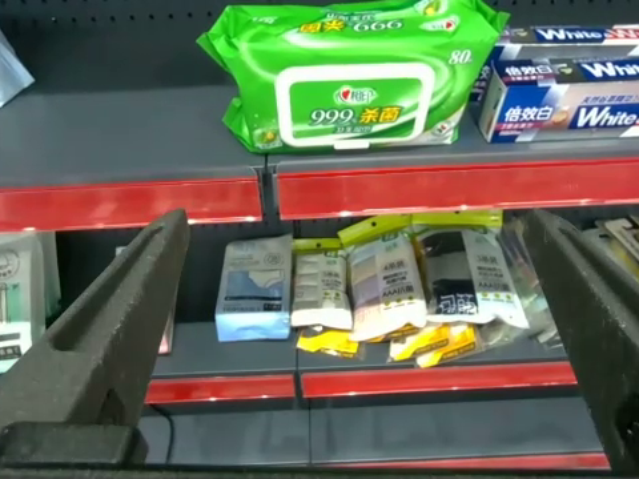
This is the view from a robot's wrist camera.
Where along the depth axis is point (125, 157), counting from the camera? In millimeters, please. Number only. 373
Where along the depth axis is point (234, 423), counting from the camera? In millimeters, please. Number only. 981
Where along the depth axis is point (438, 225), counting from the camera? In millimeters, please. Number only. 731
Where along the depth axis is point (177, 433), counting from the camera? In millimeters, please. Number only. 969
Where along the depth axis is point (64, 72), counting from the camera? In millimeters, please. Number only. 470
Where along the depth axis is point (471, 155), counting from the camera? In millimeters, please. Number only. 356
